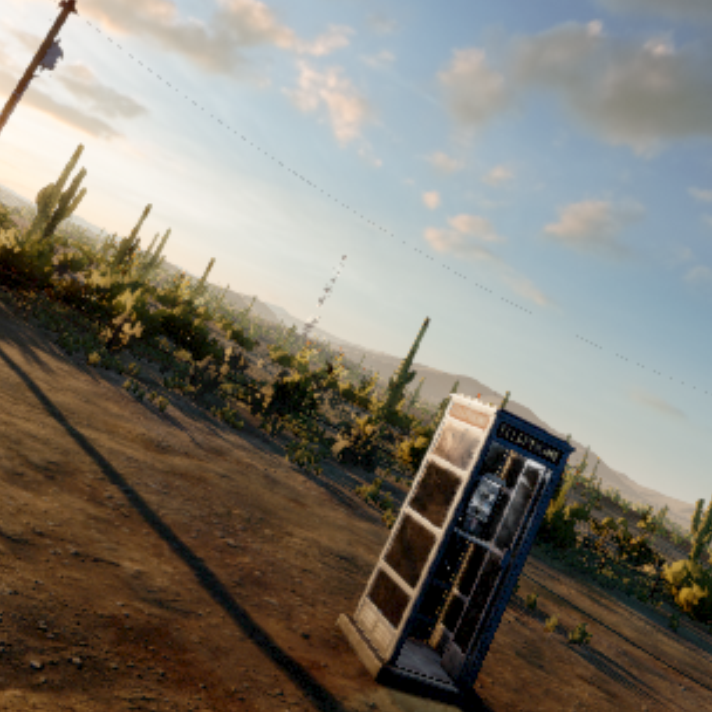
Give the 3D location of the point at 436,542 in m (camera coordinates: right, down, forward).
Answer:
(0.81, 1.75, 7.32)

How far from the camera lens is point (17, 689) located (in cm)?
459

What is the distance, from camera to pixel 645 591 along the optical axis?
2600 centimetres

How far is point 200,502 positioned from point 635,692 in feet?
23.6

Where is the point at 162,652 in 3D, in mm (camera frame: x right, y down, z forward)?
(-1370, 2129, 5859)

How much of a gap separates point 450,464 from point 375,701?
2212 mm

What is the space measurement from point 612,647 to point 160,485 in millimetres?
9075

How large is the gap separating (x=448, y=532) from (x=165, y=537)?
10.1ft

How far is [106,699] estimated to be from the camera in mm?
4922

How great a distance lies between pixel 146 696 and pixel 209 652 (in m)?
1.11

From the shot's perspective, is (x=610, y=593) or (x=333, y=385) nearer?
(x=610, y=593)

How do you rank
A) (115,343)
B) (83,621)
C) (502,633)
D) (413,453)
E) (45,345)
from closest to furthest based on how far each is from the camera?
1. (83,621)
2. (502,633)
3. (45,345)
4. (115,343)
5. (413,453)

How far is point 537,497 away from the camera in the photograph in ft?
25.2

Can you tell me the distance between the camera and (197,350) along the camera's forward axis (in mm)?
31885

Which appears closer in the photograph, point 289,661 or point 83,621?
point 83,621

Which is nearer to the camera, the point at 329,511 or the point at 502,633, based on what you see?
the point at 502,633

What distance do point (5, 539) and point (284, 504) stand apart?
7039 mm

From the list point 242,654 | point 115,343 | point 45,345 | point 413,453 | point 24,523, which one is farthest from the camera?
point 413,453

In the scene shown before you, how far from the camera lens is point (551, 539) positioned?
26.3 meters

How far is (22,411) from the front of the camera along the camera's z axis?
1069 cm

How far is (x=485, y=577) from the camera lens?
7.79 metres

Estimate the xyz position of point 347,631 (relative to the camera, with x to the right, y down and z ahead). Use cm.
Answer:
(-3, 274, 791)

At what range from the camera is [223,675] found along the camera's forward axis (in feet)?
19.4
